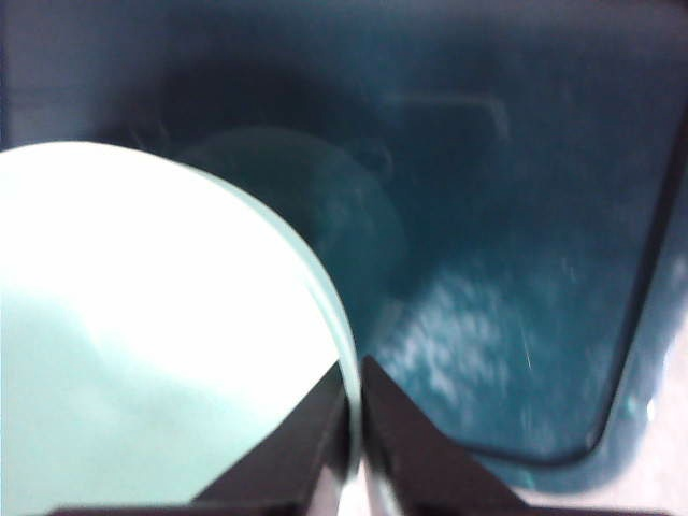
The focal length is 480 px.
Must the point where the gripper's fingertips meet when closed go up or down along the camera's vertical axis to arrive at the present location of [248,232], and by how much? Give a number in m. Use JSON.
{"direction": "up", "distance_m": 0.036}

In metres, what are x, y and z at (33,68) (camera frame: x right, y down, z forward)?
(-0.101, -0.060, 0.153)

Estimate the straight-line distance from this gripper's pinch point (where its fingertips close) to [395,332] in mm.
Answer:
35

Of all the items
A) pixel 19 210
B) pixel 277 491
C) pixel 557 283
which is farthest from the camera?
pixel 557 283

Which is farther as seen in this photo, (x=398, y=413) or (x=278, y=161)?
(x=278, y=161)

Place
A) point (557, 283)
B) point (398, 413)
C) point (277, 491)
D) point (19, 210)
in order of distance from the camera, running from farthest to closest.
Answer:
point (557, 283) → point (19, 210) → point (398, 413) → point (277, 491)

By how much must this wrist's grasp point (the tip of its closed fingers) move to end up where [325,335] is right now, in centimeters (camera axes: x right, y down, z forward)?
(-0.8, -0.9, 0.5)

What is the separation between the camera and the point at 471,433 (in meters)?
0.160

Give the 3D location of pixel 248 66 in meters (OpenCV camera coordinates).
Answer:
(-0.030, -0.056, 0.142)

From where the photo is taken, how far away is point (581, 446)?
15.4 cm

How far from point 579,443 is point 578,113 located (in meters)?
0.101

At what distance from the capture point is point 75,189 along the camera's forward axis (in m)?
0.119

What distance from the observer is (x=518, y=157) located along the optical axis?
0.447 ft

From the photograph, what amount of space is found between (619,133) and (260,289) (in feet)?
0.348

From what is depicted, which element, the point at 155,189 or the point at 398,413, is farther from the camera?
the point at 155,189

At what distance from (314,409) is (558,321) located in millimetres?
87

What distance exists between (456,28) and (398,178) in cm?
4.3

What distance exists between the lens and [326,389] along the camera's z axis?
10.2 centimetres

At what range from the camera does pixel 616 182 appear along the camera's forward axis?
133 mm

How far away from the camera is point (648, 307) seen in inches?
5.47

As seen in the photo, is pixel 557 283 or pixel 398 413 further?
pixel 557 283

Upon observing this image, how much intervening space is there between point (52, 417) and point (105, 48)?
111 millimetres

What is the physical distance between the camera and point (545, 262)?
14.2 cm

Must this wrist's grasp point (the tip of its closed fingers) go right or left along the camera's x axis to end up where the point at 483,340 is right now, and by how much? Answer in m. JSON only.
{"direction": "right", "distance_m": 0.040}

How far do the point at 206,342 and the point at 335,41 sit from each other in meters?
0.096

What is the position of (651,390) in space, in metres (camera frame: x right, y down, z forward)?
(0.091, 0.041, 0.148)

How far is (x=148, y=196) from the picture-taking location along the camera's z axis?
126 millimetres
